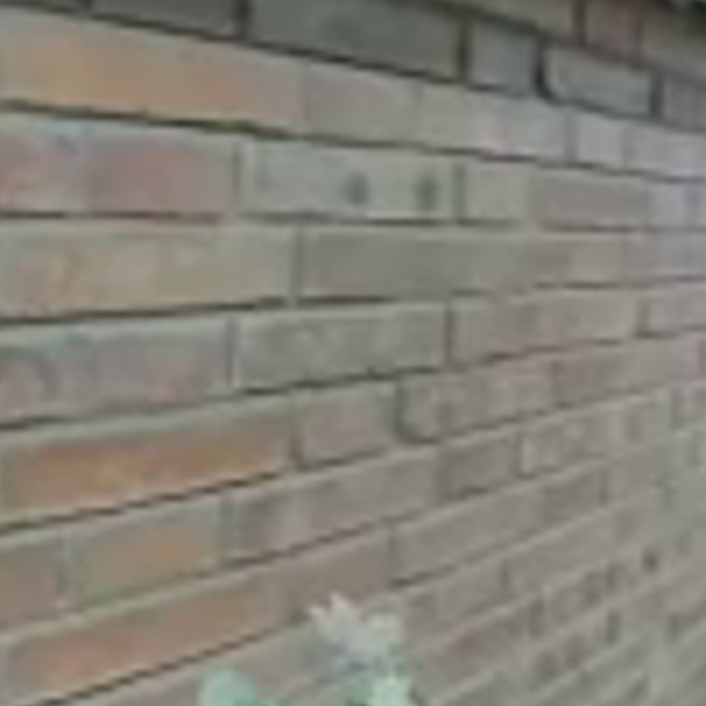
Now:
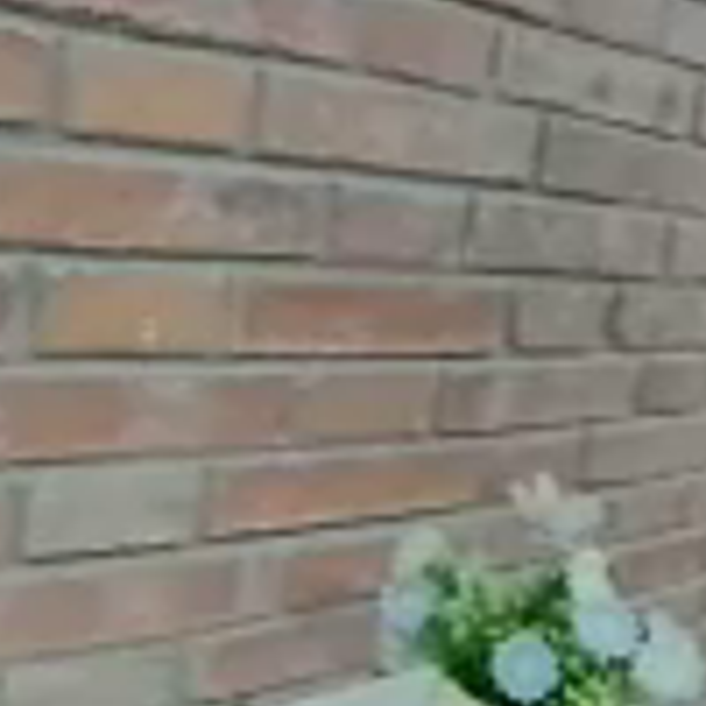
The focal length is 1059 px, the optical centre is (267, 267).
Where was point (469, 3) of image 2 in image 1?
[200, 127]
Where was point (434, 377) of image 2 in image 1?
[217, 510]
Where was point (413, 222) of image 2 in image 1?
[169, 359]
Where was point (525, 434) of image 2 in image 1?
[325, 546]
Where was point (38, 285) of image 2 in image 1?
out of view
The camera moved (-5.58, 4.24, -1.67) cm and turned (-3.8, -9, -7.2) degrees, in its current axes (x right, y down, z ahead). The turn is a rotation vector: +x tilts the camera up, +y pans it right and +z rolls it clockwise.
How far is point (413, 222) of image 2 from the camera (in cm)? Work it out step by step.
Same point in image 1: (169, 359)
Lens distortion: small
With the camera's turn undone = (169, 359) rotated by (3.8, 9, 7.2) degrees = (329, 286)
Shift in x = 329 − 413 = -84 px
Pixels from centre = 329 − 267 = 62 px
Depth = (focal length × move right − pixels from centre × move ahead) / shift = (1059 × (-5.58) − 62 × (-1.67)) / (-84) = (-5909.22 − (-103.54)) / (-84) = -5805.68 / (-84) = 69.1 cm
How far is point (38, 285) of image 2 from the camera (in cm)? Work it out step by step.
Same point in image 1: out of view, so can't triangulate
Depth ≈ 53.8 cm
